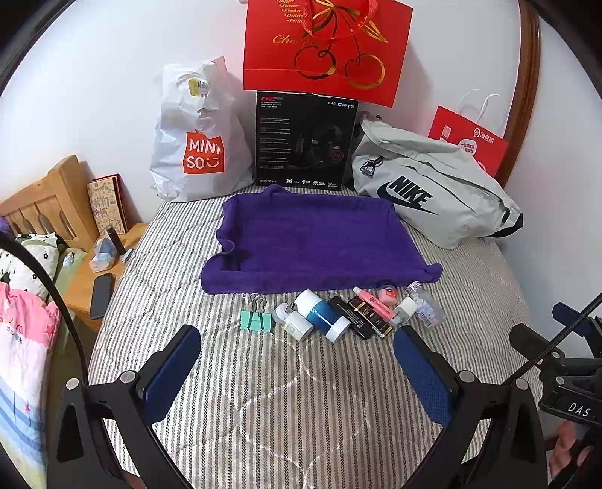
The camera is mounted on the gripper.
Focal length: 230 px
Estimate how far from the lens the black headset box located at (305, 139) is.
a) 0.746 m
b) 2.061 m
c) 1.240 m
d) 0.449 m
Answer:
d
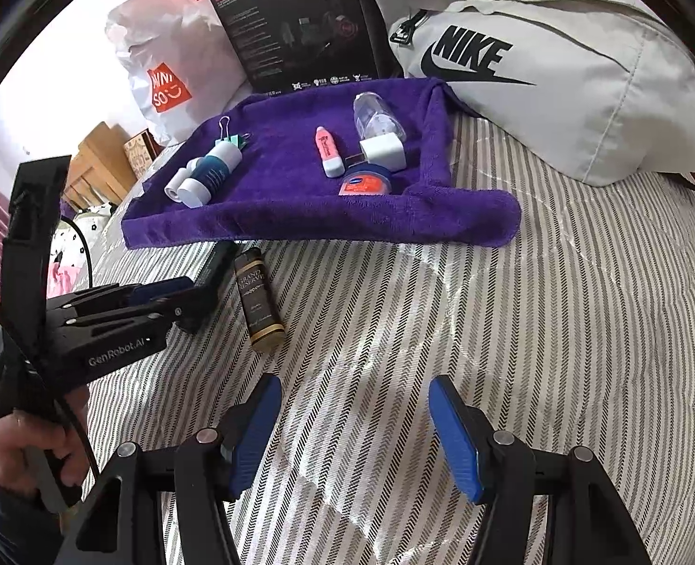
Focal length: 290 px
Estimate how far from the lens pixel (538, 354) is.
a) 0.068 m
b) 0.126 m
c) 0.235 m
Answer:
b
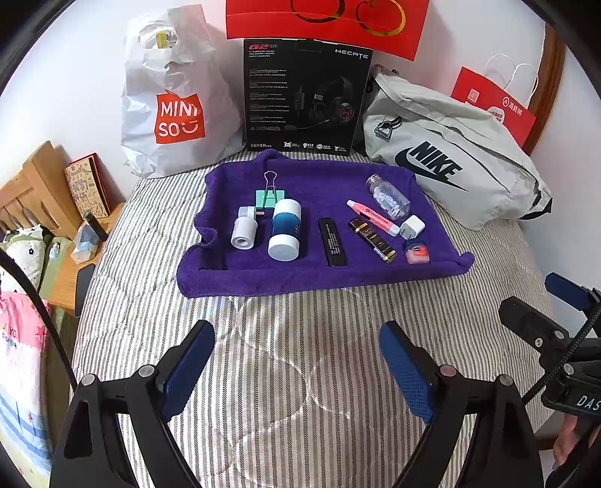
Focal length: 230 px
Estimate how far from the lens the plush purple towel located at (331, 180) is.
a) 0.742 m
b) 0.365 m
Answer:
b
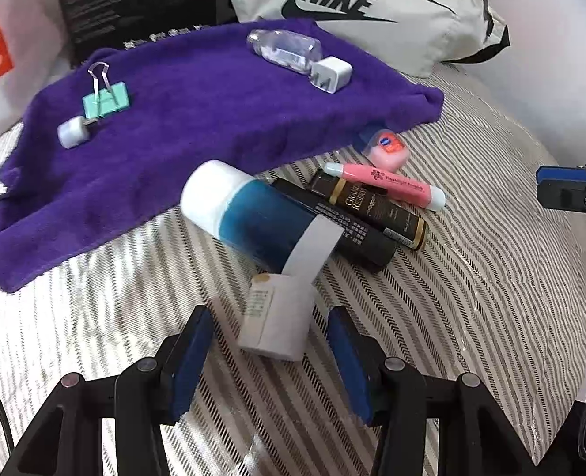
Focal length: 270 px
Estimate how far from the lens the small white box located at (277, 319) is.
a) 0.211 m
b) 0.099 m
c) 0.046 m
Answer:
b
